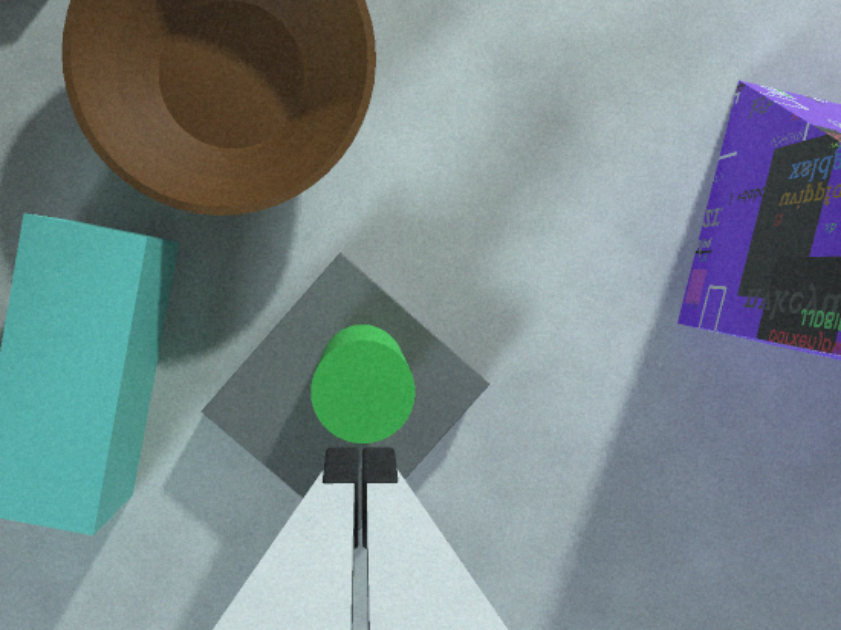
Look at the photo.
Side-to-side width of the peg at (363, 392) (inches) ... 1.2
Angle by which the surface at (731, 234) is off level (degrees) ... 90
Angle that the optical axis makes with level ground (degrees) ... 83
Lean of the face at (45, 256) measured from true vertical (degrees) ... 90
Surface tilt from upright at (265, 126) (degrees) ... 90
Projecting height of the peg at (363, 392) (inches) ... 2.1
